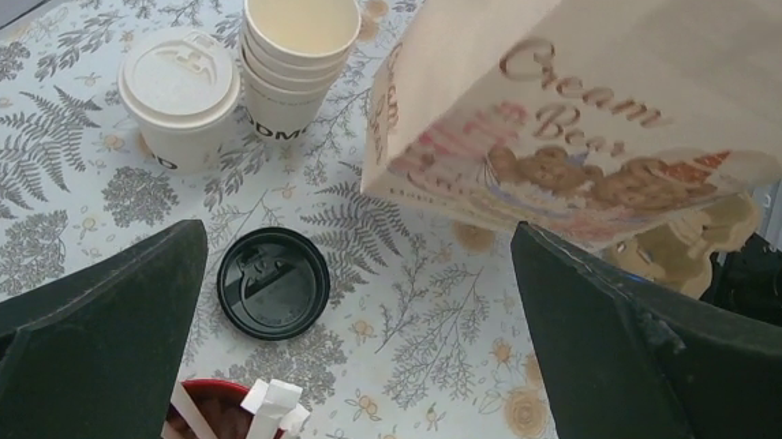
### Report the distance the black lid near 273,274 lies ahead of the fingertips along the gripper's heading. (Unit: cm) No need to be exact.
14 centimetres

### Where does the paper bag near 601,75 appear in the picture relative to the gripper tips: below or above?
Above

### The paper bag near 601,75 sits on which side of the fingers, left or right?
Right

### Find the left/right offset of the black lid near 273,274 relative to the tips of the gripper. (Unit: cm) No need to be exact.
8 centimetres to the left

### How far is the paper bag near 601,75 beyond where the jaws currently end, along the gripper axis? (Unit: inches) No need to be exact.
4 inches

